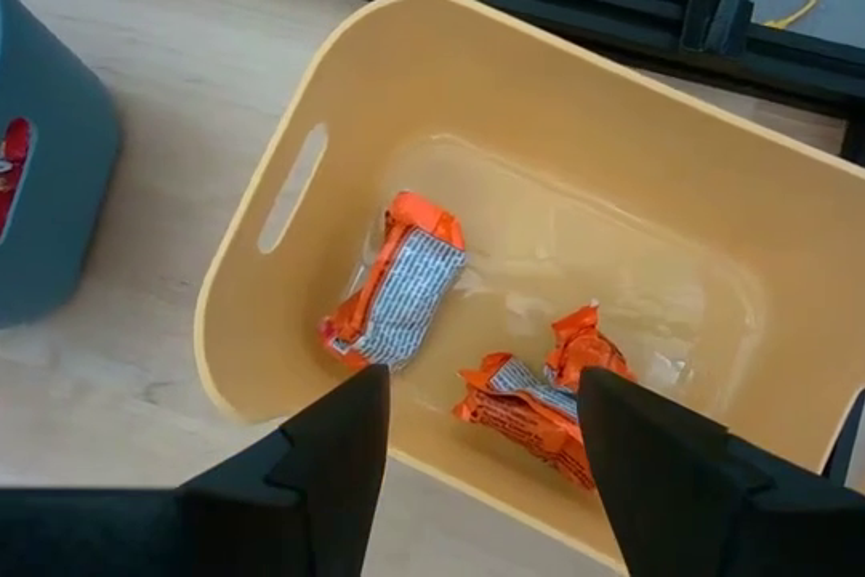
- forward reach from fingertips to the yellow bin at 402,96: 0.114 metres
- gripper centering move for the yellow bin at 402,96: Left by 0.025 metres; up by 0.056 metres
